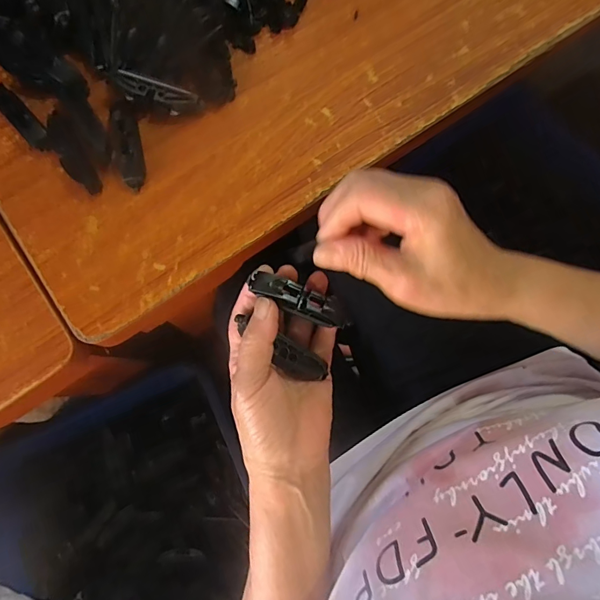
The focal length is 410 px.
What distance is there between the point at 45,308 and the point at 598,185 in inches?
30.86

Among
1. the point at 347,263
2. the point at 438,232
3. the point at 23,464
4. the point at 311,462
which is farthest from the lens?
the point at 23,464

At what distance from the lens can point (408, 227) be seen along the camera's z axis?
0.234 meters

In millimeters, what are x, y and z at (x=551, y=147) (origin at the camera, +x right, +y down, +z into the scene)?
(404, -246, 662)

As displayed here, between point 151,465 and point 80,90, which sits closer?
point 80,90

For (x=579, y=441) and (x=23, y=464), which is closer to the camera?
(x=579, y=441)

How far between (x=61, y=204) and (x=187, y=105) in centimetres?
13.4

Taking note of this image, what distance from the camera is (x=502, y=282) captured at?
0.248m

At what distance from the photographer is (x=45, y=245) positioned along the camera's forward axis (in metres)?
0.335

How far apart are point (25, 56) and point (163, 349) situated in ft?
1.371

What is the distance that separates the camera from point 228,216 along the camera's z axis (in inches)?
13.45

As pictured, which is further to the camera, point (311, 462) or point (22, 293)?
point (22, 293)

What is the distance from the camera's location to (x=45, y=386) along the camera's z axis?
396 mm

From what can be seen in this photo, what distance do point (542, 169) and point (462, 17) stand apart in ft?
1.283

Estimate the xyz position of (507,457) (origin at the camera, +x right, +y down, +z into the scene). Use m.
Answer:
(0.127, 0.097, 0.253)

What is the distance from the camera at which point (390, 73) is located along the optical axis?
37.0cm

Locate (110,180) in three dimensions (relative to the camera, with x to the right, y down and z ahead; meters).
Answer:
(-0.159, -0.100, 0.346)

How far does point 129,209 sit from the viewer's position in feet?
1.123

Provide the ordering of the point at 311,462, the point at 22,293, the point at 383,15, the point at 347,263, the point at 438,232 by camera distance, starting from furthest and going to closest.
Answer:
the point at 383,15 → the point at 22,293 → the point at 311,462 → the point at 347,263 → the point at 438,232

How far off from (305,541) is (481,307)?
0.657ft

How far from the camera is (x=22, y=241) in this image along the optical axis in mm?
335

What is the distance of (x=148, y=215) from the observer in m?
0.341

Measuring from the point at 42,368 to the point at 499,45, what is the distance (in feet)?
1.565
